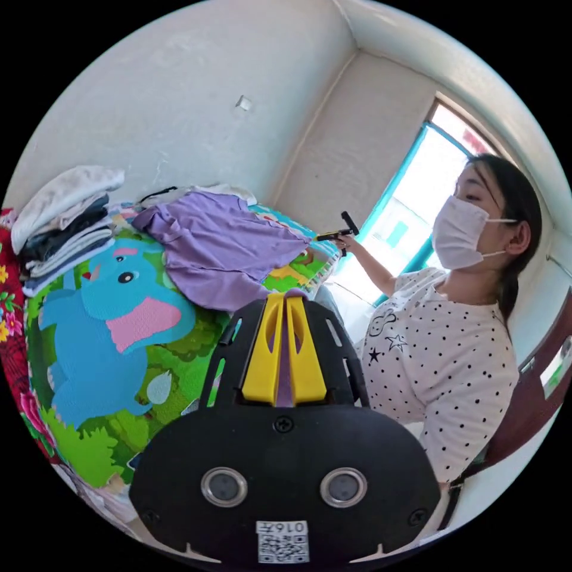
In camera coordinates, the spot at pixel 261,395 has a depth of 6.0 cm.
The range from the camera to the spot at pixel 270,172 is 149.9 cm.
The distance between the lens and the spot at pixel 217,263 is 48.2 cm.
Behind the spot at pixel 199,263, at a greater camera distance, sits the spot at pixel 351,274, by 167.4 cm.
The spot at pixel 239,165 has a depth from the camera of 110.0 cm.
